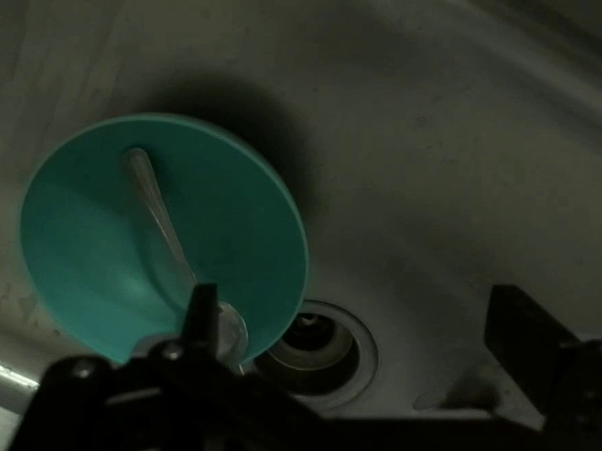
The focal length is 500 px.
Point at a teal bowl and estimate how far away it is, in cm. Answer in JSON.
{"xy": [112, 288], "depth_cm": 35.7}
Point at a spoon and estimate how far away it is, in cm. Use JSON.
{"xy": [136, 160], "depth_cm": 31.1}
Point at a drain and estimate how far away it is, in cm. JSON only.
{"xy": [318, 364], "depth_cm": 41.1}
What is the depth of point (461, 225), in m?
0.331
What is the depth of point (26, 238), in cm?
29.8
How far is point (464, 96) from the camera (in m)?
0.294
